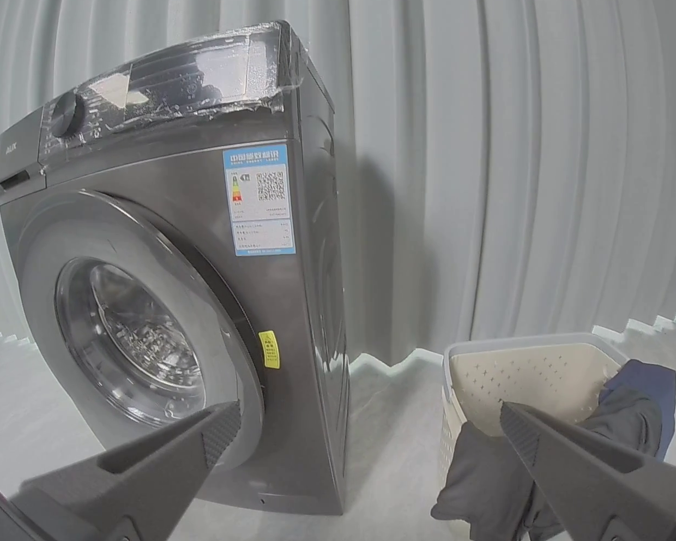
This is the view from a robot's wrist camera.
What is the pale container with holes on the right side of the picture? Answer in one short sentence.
It is a laundry basket.
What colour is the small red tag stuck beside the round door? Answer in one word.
Yellow
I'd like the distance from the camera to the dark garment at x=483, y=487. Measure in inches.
11.8
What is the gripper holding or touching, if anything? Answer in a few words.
Nothing that can be seen
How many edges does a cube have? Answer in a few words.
Twelve edges
